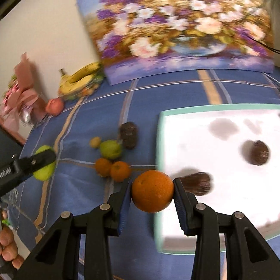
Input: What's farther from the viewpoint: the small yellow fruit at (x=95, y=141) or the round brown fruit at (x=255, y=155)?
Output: small yellow fruit
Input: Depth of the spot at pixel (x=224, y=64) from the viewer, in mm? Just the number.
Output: 289
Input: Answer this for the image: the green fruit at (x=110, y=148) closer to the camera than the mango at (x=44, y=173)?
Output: No.
